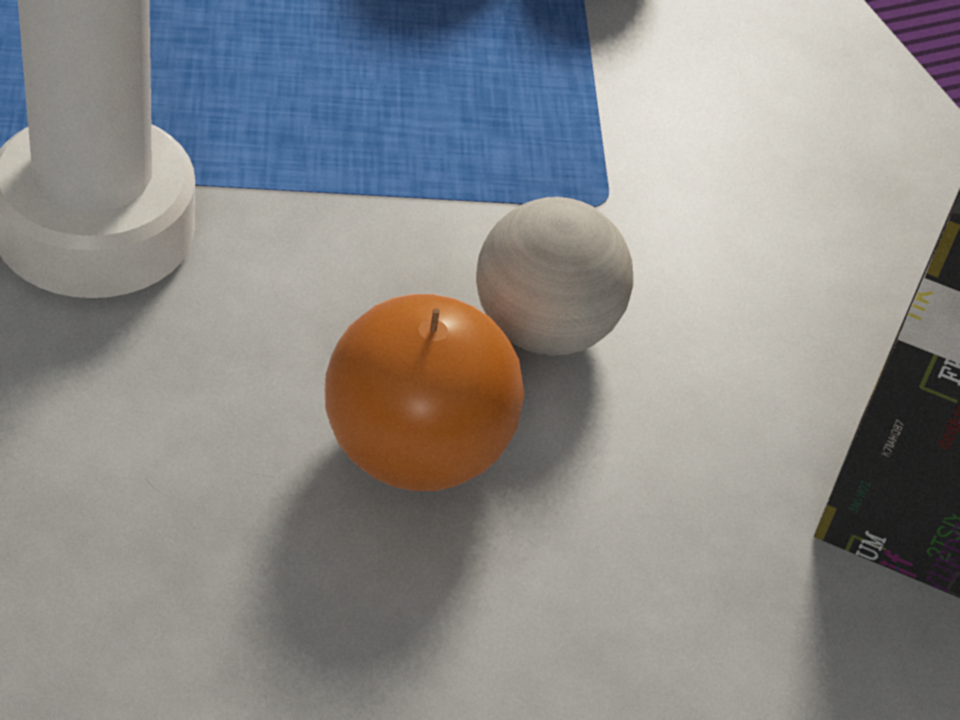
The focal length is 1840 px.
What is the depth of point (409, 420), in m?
0.649
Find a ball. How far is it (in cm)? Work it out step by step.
Position in the image: (555, 276)
Endpoints: (504, 217), (607, 334)
Span in pixels = √((607 - 504)² + (334 - 217)²) = 156 px
Physical span ≈ 6.1 cm
Distance from the camera = focal length · physical span / span in pixels = 1840 · 6.1 / 156 = 71.9 cm
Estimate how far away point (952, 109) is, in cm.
89.0
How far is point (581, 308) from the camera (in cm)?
70.9
